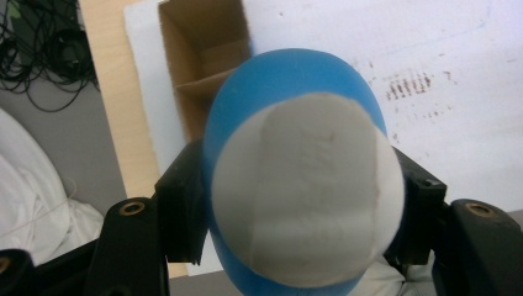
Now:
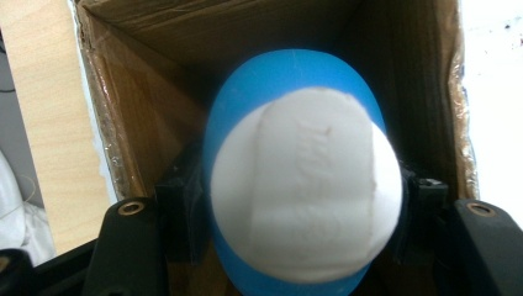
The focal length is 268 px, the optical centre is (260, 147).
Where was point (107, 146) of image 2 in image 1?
[180, 120]
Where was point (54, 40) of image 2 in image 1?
[127, 81]
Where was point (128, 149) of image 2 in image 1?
[185, 121]
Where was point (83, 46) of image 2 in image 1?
[175, 96]
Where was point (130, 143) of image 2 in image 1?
[185, 120]
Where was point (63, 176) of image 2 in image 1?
[132, 154]
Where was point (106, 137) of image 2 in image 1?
[180, 118]
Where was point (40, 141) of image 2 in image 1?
[119, 135]
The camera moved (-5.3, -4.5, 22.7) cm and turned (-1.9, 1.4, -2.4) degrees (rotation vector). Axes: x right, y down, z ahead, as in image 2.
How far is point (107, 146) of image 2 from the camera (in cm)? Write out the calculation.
Same point in image 1: (180, 120)
Lens distortion: small
Corrected for the turn = (180, 120) rotated by (1.9, -1.4, 2.4) degrees = (174, 107)
Shift in x = 174 - 107 = 67 px
Pixels from centre = 174 - 260 = -86 px
Depth = (focal length * move right - pixels from centre * move ahead) / shift = (268 * (-5.3) - (-86) * 22.7) / 67 = (-1420.4 - (-1952.2)) / 67 = 531.8 / 67 = 7.9 cm
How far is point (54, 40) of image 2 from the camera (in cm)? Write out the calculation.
Same point in image 1: (127, 81)
Lens distortion: small
Corrected for the turn = (127, 81) rotated by (1.9, -1.4, 2.4) degrees = (121, 65)
Shift in x = 121 - 54 = 67 px
Pixels from centre = 121 - 260 = -139 px
Depth = (focal length * move right - pixels from centre * move ahead) / shift = (268 * (-5.3) - (-139) * 22.7) / 67 = (-1420.4 - (-3155.3)) / 67 = 1734.9 / 67 = 25.9 cm
